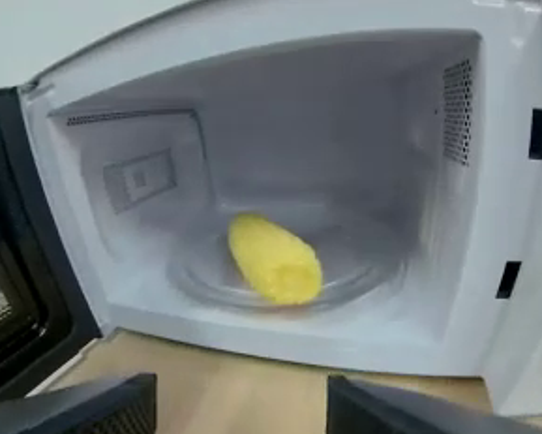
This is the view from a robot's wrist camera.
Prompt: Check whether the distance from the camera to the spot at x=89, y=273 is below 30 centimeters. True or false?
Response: True.

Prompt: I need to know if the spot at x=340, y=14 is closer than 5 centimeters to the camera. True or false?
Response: False.

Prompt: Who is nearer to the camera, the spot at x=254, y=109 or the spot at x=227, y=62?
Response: The spot at x=227, y=62.

